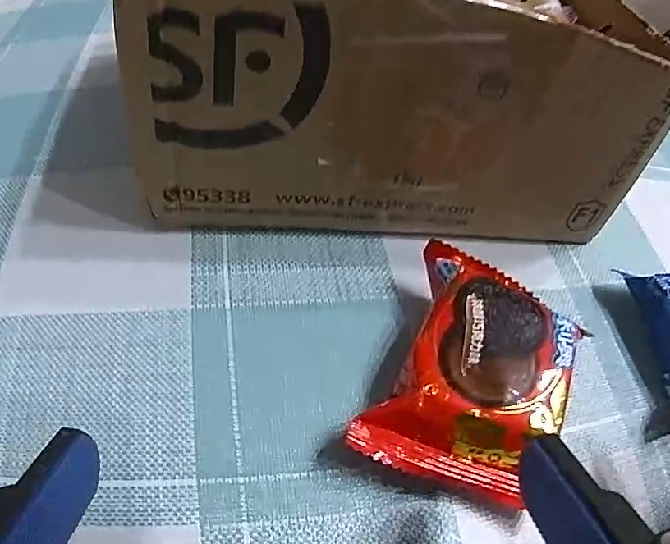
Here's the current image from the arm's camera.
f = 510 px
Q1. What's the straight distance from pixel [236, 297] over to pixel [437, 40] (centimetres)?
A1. 10.7 cm

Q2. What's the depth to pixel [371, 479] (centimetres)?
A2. 14.0 cm

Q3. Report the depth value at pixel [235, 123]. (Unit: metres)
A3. 0.148 m

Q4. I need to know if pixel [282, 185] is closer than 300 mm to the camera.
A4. yes

